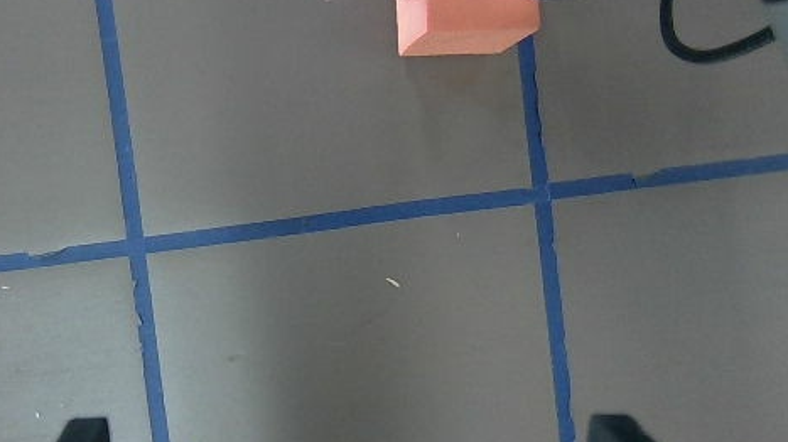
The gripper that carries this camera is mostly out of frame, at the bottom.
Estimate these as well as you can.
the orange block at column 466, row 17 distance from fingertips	11.6 inches
